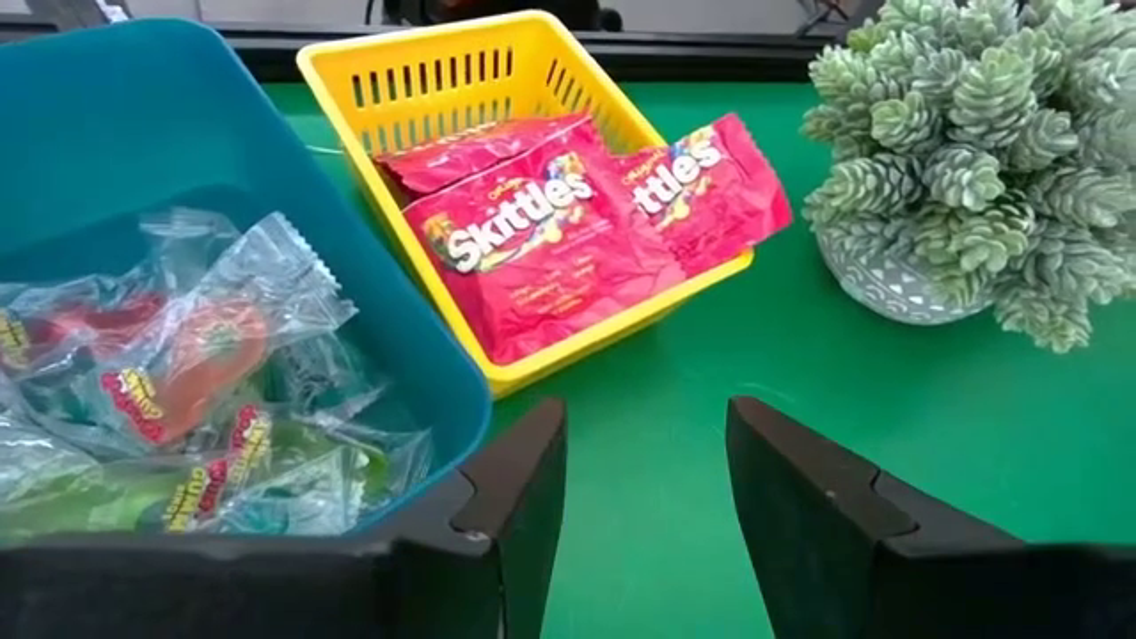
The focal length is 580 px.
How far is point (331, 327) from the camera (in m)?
0.179
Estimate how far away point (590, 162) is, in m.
0.221
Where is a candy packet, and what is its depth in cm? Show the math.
Position in the image: (455, 157)
Endpoints: (395, 177), (583, 119)
Apparent size = sqrt((583 - 395)^2 + (177 - 119)^2) = 197 px
Physical size: about 7.5 cm
Distance = focal length * physical size / apparent size = 580 * 7.5 / 197 = 22.1 cm
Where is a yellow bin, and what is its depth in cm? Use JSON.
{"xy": [412, 86], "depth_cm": 24.6}
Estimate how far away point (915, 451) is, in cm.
25.5
